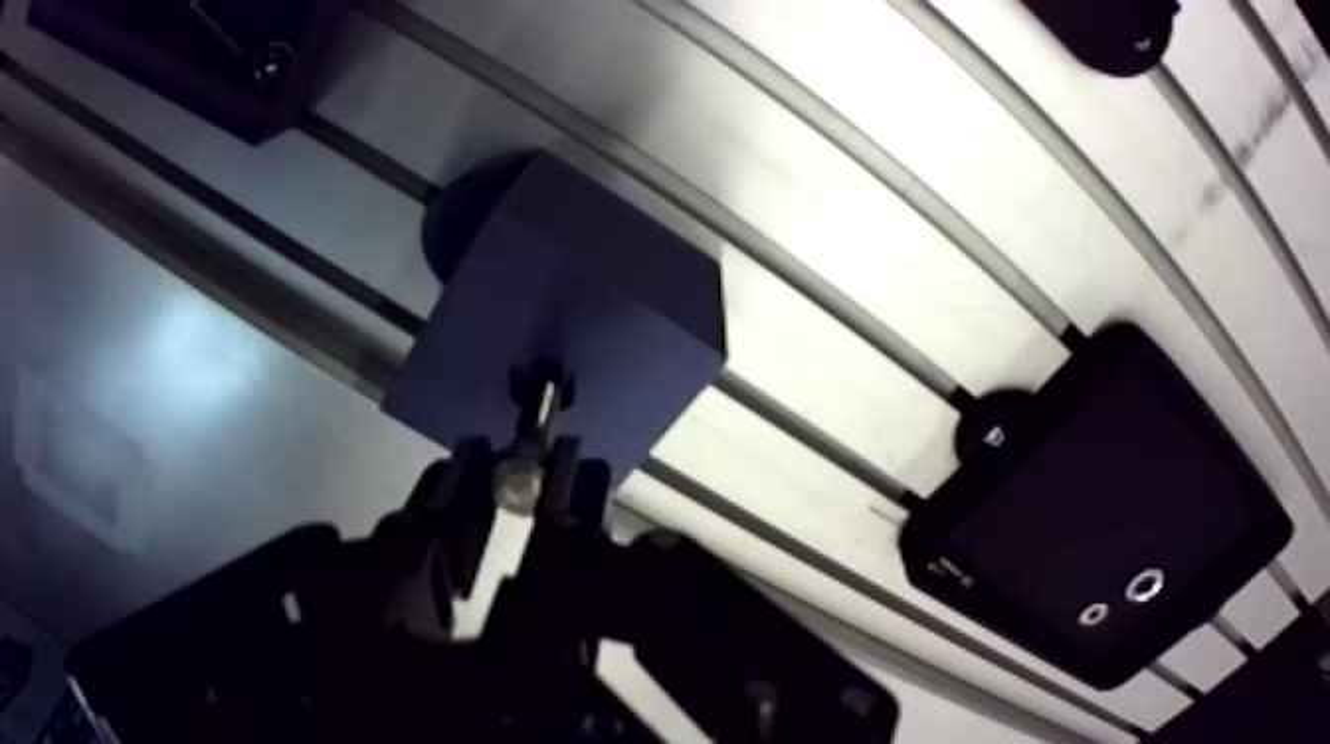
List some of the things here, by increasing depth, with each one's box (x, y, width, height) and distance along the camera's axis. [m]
- dark purple box: [384, 154, 342, 329], 0.193 m
- black electronic device: [30, 0, 318, 142], 0.214 m
- black plastic part: [422, 152, 110, 133], 0.246 m
- black plastic part: [952, 388, 81, 75], 0.281 m
- black electronic device: [901, 325, 391, 364], 0.313 m

